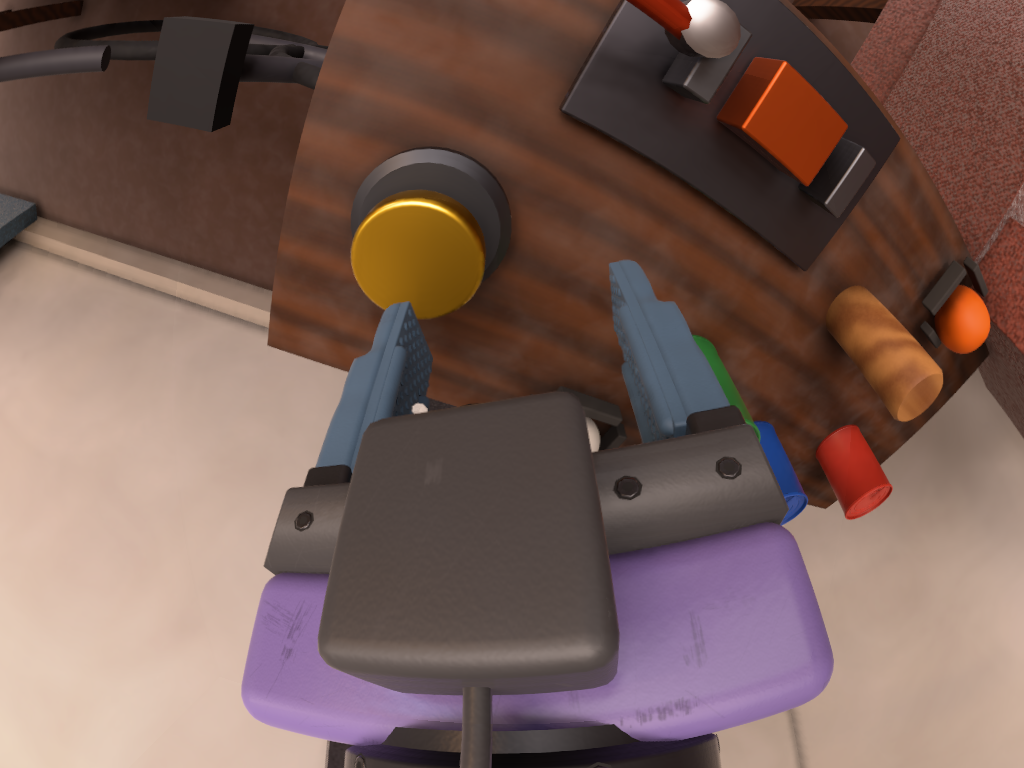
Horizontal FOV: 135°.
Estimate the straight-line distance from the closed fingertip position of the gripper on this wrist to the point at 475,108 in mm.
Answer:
146

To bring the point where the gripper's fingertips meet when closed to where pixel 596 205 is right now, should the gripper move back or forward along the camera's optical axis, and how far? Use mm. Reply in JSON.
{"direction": "forward", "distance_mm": 101}

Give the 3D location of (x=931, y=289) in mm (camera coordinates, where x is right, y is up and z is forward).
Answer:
(410, 92, 274)

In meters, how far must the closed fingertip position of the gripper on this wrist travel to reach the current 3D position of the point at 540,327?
0.168

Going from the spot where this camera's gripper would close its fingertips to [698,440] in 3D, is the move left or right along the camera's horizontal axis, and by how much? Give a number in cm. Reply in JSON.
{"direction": "right", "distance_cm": 3.2}

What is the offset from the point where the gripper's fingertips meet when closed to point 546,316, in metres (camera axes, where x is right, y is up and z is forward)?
(0.024, 0.024, 0.159)

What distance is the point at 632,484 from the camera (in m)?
0.068

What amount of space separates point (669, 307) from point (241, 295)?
4.404 ft

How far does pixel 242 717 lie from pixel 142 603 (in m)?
0.290

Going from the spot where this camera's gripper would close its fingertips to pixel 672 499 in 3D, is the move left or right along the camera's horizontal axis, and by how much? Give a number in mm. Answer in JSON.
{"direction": "right", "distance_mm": 25}

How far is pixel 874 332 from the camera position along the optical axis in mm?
256

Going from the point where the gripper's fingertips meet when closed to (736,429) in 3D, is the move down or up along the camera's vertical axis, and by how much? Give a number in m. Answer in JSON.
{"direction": "down", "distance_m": 0.034}

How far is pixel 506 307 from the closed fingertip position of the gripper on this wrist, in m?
0.156

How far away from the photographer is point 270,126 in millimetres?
852

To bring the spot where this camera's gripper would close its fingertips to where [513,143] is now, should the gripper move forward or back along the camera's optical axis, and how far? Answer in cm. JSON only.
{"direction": "forward", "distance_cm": 7.3}

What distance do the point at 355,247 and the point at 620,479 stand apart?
7.65 inches

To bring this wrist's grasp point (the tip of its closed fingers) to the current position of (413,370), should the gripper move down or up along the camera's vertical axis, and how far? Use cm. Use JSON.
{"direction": "down", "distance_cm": 2.2}

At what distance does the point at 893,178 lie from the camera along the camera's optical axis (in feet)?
0.720

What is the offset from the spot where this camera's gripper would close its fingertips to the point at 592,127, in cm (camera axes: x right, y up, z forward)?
(4.5, 11.9, 5.7)

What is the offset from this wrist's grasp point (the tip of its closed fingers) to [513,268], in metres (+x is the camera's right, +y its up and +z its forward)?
(0.000, 0.053, 0.132)
